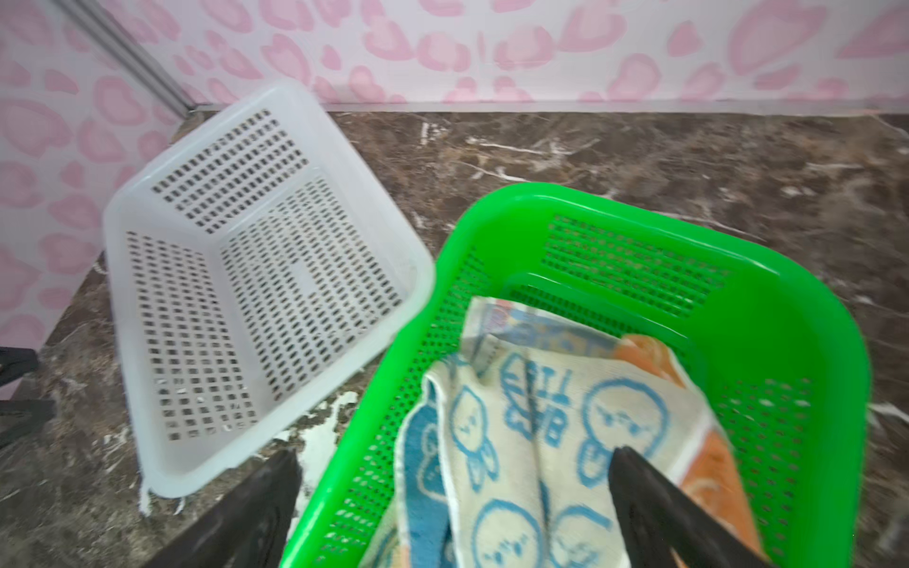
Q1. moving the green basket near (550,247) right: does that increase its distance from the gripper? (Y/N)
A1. Y

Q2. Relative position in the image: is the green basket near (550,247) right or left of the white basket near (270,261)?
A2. right

